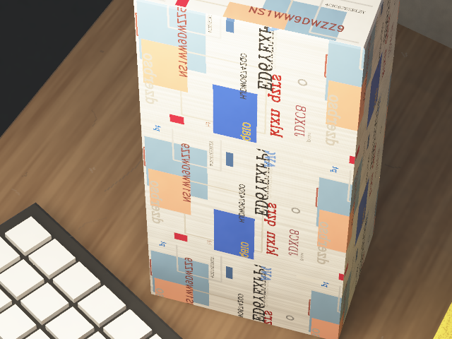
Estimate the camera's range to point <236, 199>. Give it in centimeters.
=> 66.7cm
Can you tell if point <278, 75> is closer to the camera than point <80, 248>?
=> Yes
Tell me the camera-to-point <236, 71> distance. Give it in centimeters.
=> 60.9cm
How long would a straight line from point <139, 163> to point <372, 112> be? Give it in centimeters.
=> 18.5cm
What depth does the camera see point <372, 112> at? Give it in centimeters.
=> 64.7cm
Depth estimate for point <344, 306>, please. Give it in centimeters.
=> 71.3cm
